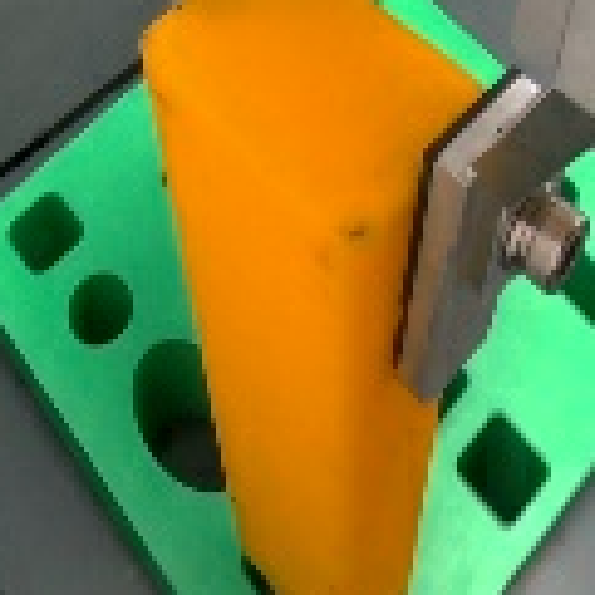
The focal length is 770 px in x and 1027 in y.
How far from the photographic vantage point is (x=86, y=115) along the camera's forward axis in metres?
0.42

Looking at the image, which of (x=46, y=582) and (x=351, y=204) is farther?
(x=46, y=582)

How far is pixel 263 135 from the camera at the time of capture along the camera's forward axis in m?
0.12

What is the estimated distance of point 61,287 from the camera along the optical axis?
12.38 inches

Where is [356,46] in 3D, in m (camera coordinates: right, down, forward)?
(0.009, -0.029, 0.124)

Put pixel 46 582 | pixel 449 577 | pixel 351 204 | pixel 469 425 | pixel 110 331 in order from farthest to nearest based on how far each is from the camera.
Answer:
pixel 110 331 → pixel 46 582 → pixel 469 425 → pixel 449 577 → pixel 351 204

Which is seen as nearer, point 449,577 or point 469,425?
point 449,577

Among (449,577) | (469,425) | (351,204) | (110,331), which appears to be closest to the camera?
(351,204)

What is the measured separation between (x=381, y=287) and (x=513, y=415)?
19.2 centimetres

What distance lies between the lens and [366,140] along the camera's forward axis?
4.51 inches

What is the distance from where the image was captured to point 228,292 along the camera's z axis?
0.477ft

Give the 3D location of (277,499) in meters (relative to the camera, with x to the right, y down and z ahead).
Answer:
(-0.005, 0.037, 0.185)

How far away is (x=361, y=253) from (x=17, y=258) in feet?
0.81

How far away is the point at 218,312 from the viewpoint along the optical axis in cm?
15.4

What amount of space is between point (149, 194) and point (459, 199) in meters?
0.25

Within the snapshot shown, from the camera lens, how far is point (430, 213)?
11.0cm

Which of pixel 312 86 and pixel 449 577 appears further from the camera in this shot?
pixel 449 577

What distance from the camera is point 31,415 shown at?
1.126 ft

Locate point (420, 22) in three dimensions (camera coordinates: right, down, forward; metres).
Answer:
(0.058, -0.098, 0.380)

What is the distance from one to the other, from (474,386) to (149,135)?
165 mm

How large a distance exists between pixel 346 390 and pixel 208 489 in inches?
8.35

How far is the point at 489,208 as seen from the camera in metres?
0.11

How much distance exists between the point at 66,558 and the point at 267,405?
0.635 ft
